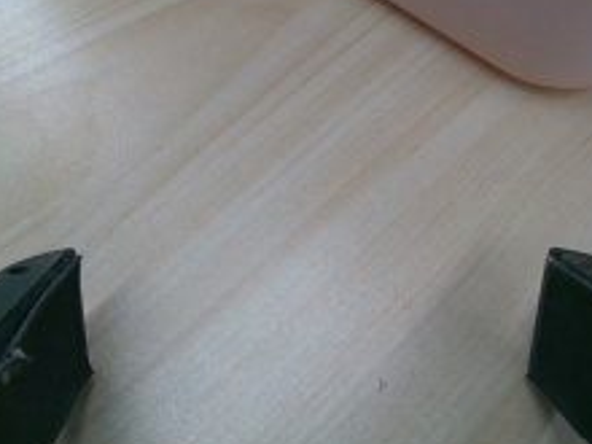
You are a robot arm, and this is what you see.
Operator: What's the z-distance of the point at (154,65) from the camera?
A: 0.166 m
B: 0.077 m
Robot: A
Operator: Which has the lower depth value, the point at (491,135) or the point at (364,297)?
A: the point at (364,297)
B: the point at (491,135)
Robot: A
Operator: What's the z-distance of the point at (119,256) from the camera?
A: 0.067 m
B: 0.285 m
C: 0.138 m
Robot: C
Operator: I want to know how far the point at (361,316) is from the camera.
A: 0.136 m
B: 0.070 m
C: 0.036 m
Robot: A
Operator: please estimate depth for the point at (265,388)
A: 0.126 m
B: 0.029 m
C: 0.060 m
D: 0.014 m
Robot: A
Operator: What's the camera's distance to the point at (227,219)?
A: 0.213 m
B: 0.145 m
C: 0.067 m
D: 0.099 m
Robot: B
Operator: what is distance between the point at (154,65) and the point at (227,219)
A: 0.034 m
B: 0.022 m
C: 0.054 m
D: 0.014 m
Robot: C
